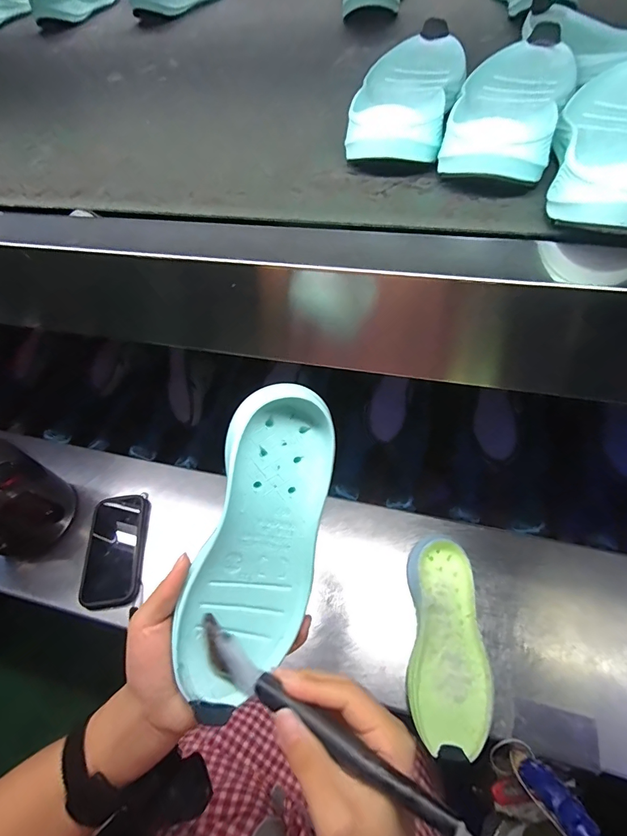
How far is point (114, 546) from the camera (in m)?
0.589
